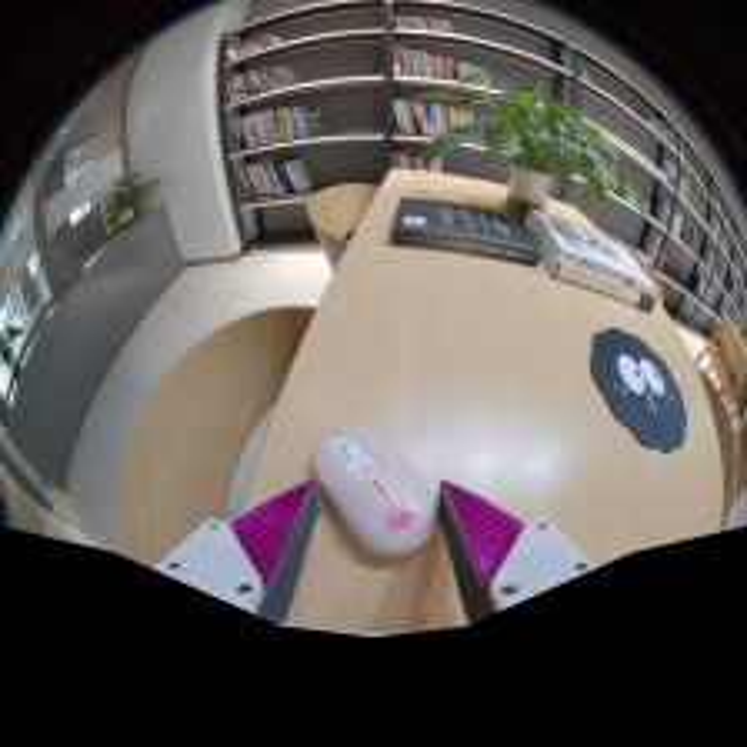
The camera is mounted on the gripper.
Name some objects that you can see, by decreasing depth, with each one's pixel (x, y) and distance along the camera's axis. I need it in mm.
1. white book: [295, 168]; 1573 mm
2. wooden chair: [335, 215]; 761 mm
3. black book: [418, 221]; 430 mm
4. white book: [571, 245]; 375 mm
5. wooden chair: [181, 455]; 298 mm

